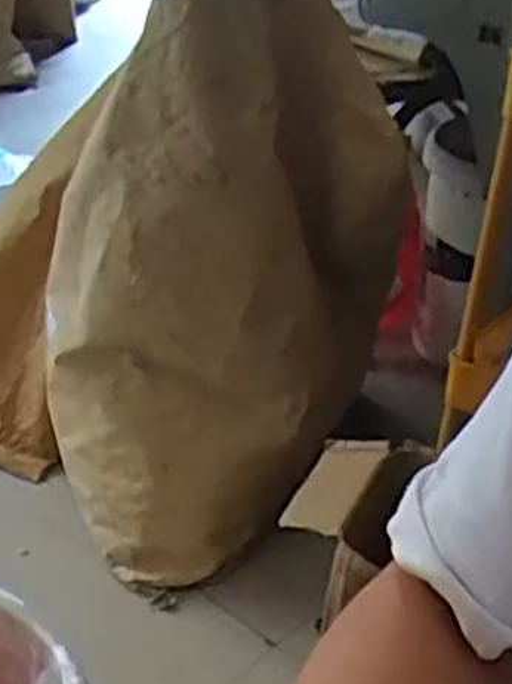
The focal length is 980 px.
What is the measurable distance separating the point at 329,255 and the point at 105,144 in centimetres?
26.4

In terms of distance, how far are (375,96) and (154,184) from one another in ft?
0.768

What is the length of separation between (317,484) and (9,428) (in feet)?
2.199

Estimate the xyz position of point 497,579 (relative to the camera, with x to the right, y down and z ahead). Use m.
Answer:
(0.082, 0.081, 0.332)

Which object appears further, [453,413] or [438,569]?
[453,413]

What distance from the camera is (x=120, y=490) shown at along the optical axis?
1.086 meters

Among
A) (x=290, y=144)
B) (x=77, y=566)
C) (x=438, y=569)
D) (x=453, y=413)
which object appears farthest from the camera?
(x=77, y=566)

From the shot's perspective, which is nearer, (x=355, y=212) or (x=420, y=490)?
(x=420, y=490)

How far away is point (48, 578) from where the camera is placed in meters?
1.103

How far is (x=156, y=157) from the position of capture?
970 millimetres

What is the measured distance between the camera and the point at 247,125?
39.03 inches

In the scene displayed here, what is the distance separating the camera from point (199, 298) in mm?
1036

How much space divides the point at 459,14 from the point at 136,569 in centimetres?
69.9

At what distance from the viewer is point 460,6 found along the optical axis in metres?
1.062

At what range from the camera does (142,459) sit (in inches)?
42.25

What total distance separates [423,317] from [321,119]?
0.617 m

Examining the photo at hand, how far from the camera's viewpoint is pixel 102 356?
107.3cm

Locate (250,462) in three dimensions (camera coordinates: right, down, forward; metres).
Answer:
(-0.006, 0.137, 1.102)

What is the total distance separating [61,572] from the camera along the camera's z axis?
3.633 ft

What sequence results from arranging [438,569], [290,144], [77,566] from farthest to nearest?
[77,566], [290,144], [438,569]

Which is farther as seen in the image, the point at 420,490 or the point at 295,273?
the point at 295,273

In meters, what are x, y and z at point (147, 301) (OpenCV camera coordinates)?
(-0.116, -0.043, 1.045)

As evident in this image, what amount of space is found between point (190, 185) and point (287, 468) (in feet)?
1.132
